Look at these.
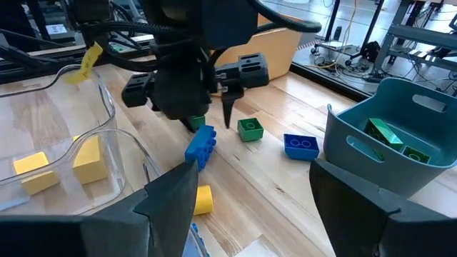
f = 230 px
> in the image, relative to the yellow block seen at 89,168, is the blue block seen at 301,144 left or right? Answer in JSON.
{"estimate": "right"}
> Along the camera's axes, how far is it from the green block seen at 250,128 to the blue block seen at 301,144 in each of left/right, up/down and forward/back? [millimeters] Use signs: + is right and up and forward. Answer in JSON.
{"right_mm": 70, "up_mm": -25, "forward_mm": -25}
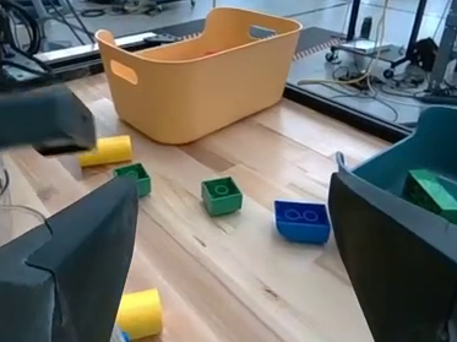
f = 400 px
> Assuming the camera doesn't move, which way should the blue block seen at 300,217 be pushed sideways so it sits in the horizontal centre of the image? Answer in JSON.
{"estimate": "left"}
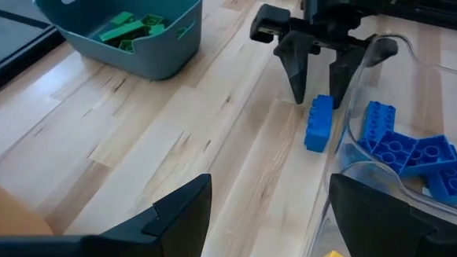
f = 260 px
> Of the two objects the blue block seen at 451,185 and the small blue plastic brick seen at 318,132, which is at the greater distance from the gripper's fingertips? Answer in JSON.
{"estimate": "blue block"}
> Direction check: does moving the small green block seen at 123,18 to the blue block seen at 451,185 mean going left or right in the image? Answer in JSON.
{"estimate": "right"}
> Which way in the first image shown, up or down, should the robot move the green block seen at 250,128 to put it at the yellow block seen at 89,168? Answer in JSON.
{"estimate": "down"}
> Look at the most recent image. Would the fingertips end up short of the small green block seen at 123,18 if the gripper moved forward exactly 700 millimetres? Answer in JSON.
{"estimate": false}
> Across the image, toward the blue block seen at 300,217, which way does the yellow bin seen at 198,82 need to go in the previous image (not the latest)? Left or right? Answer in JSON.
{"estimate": "right"}
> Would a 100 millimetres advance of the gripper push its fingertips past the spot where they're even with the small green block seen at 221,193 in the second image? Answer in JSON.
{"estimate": false}
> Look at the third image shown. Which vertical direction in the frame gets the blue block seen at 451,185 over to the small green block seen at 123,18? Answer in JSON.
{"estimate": "up"}
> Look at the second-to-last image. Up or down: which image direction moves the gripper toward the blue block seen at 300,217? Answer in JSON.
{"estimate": "down"}
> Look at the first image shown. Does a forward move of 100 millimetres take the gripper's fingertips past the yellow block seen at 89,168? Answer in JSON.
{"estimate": false}
